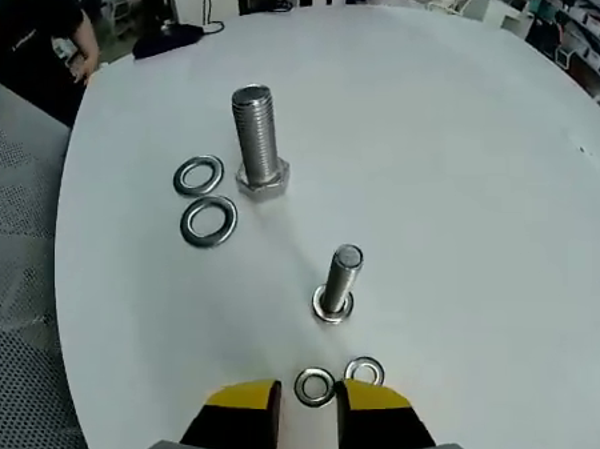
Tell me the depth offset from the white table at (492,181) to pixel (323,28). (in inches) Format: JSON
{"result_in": 6.2}
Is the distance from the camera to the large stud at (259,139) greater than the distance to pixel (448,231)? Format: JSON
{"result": false}
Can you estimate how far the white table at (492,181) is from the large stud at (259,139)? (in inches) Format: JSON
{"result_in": 7.3}
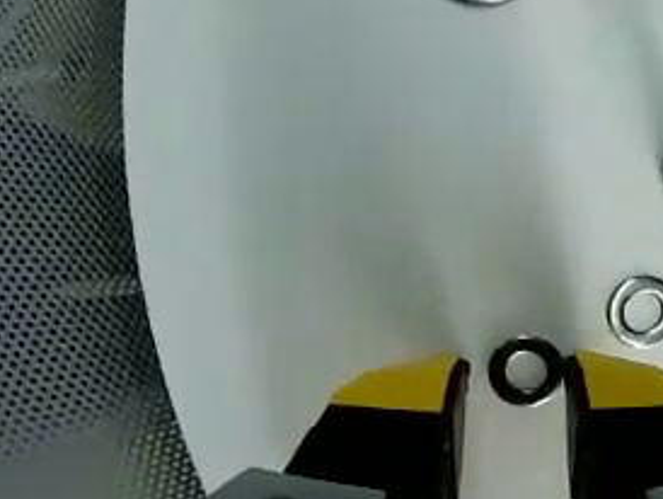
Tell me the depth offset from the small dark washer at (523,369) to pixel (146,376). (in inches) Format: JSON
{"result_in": 2.0}
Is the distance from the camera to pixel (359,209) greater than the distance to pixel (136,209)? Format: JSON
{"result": false}
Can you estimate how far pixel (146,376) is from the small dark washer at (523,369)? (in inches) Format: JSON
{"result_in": 5.1}
